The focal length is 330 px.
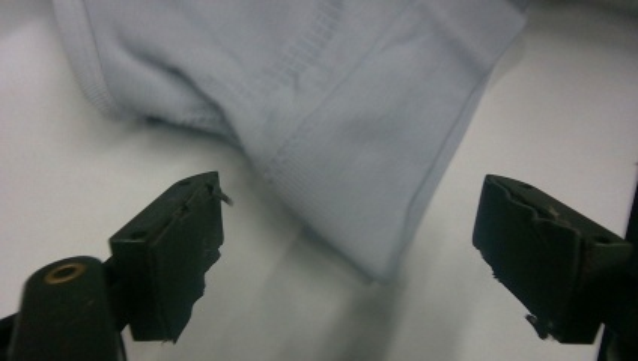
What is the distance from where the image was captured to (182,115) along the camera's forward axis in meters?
0.130

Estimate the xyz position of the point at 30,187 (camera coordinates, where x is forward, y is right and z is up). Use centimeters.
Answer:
(14.0, -12.4, -0.3)

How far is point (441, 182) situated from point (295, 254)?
0.074 metres

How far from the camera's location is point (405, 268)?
0.429 feet

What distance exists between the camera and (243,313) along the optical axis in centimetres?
12.0

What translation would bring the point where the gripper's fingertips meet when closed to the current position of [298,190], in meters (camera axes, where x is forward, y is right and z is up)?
(0.016, -0.018, 0.004)

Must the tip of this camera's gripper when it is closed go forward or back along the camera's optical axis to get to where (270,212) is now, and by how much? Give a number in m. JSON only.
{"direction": "forward", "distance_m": 0.026}

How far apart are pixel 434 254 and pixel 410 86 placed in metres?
0.084

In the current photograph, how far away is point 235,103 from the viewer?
126 mm

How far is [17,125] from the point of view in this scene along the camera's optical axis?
15.4 cm

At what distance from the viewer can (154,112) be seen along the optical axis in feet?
0.433

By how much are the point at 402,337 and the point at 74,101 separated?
18.6 centimetres

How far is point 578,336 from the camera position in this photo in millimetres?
63

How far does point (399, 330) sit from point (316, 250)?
1.68 inches

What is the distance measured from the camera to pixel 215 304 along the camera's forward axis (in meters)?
0.121

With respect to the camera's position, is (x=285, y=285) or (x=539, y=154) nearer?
(x=285, y=285)

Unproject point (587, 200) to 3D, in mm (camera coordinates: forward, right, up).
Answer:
(149, 124, -9)

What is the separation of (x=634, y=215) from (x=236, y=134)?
0.182 m

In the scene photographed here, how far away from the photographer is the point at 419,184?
0.149 meters

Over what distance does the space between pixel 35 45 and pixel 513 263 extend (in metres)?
0.244

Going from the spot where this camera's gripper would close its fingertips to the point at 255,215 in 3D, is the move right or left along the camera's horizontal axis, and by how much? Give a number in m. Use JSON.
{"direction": "left", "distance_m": 0.037}

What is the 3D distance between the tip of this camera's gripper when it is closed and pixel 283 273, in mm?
40

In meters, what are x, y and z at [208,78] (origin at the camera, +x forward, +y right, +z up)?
(0.129, -0.044, 0.040)

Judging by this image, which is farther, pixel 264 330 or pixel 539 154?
pixel 539 154
